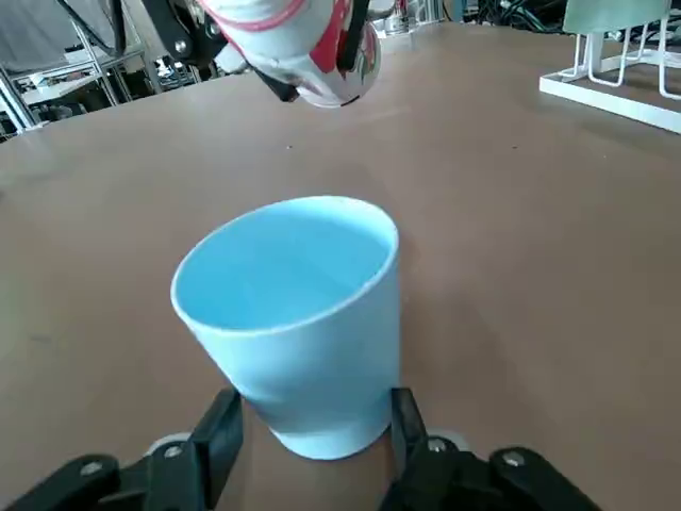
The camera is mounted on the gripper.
How far the fingers are from the bottle at (303, 48)? A rough figure will do. Answer in a sentence.
=> The bottle at (303, 48) is 156 mm away.
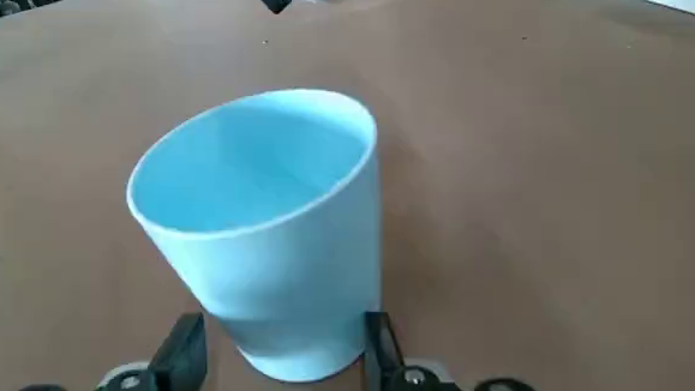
How far the fingers are from the cup at (269, 235)? A rough figure will do. Answer in a sentence.
=> The cup at (269, 235) is 59 mm away.
